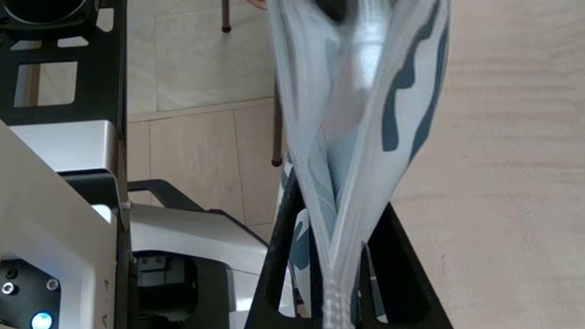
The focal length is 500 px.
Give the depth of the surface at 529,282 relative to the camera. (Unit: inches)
about 9.9 in

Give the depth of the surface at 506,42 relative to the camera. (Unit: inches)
about 12.3 in

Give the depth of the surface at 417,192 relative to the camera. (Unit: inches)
about 10.7 in

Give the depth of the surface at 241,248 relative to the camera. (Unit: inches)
about 30.8 in

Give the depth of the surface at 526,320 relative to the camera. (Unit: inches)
about 9.5 in

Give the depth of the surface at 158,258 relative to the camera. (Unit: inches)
about 32.1 in

